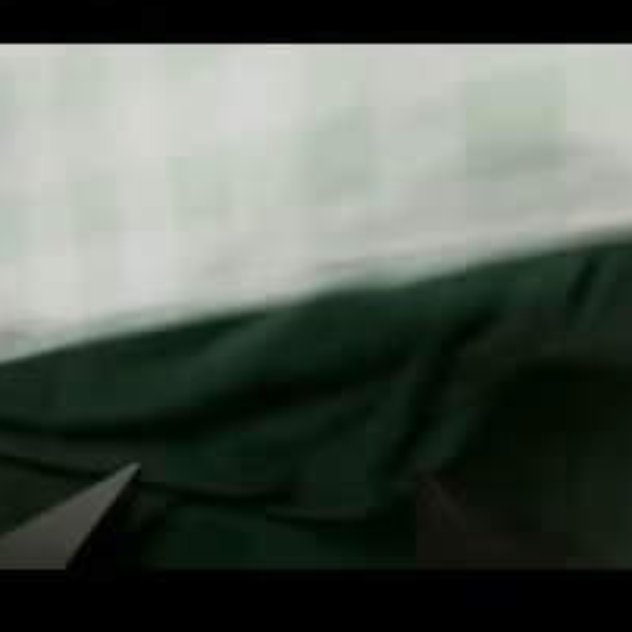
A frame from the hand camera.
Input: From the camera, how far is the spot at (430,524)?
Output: 0.178 metres
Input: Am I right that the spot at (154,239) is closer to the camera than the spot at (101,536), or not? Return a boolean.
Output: false
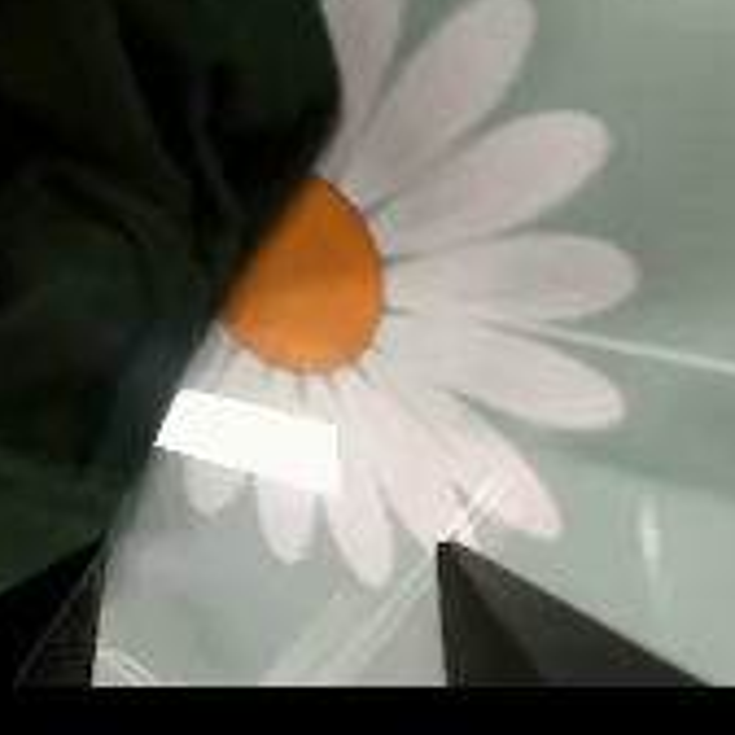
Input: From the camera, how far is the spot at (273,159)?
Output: 0.186 metres
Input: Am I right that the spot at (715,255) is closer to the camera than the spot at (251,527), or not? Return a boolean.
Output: true
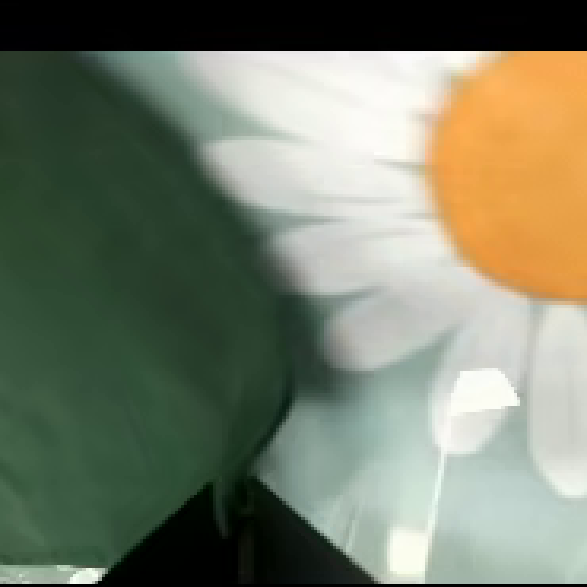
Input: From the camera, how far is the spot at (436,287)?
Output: 0.144 metres
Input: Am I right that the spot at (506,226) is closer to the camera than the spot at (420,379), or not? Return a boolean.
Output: true
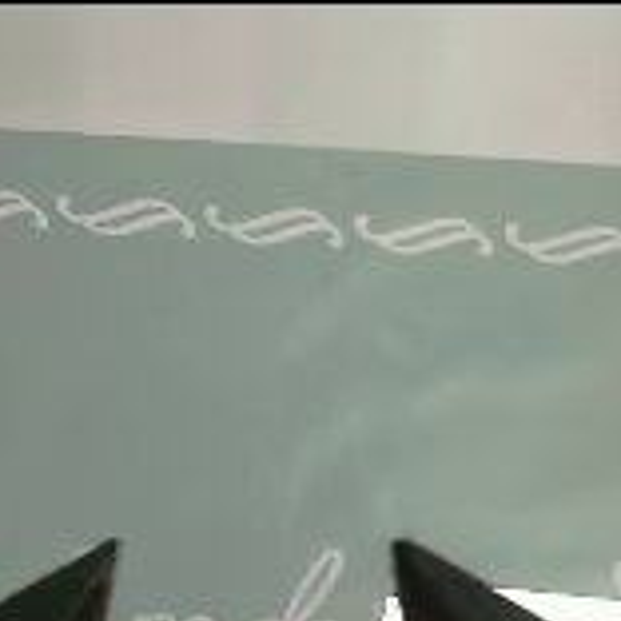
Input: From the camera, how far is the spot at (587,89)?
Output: 0.224 metres
